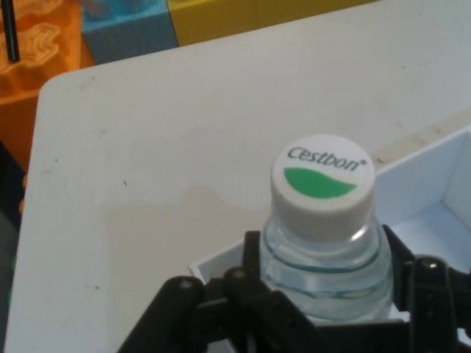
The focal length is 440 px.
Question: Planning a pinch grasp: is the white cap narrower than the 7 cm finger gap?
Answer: Yep.

